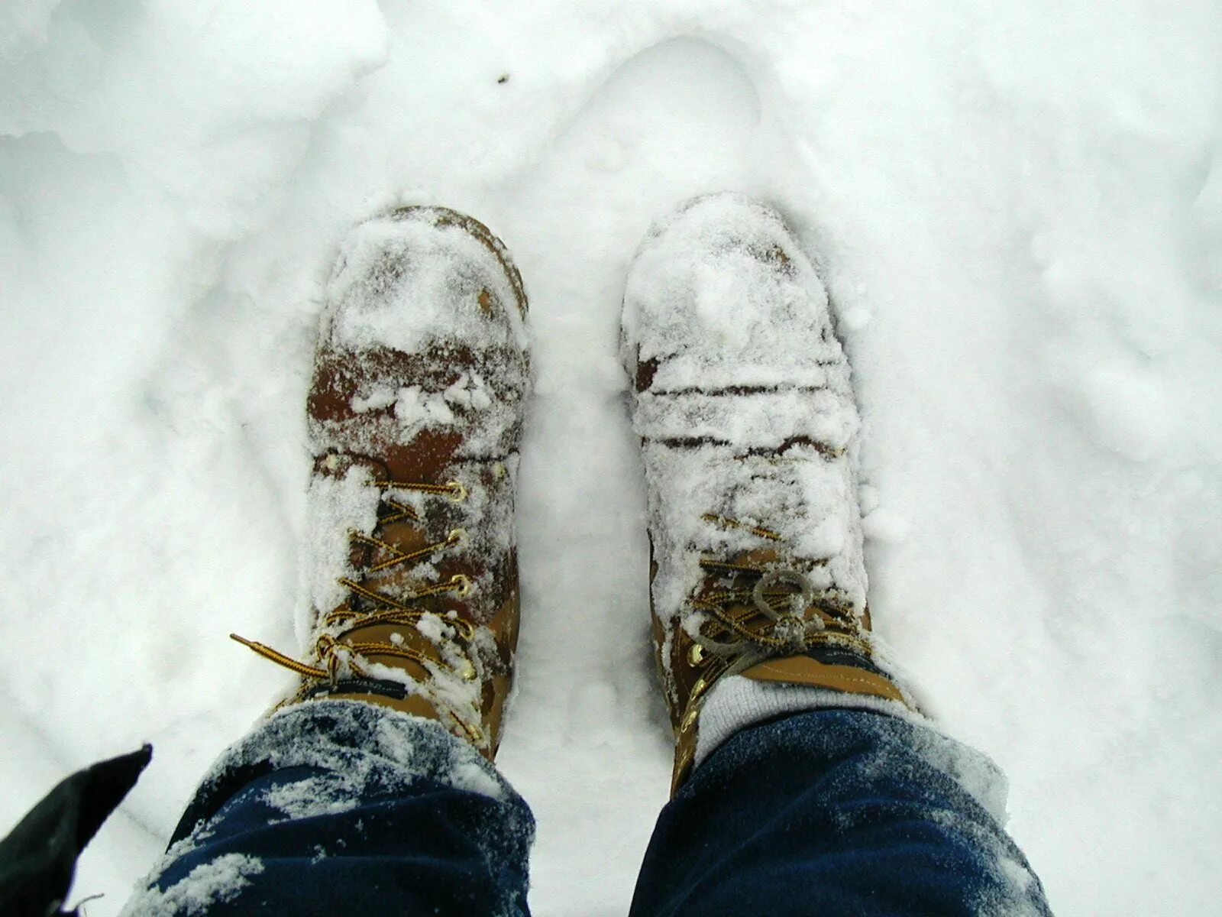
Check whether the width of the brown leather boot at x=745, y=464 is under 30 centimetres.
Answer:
yes
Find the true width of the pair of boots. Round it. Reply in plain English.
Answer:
From the image, the width of the pair of boots is estimated at 28 centimetres.
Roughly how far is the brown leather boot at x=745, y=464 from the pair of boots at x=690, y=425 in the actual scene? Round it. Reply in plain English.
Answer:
The pair of boots at x=690, y=425 lies at a distance from the brown leather boot at x=745, y=464 of about 3 centimetres.
